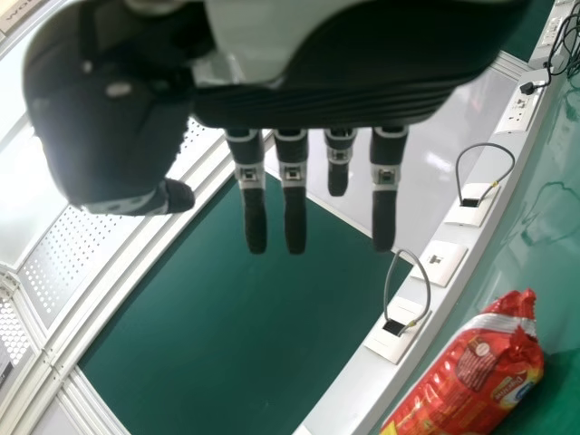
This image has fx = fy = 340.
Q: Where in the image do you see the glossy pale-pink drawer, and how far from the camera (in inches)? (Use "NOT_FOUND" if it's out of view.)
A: NOT_FOUND
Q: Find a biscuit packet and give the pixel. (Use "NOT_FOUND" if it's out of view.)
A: x=471, y=385
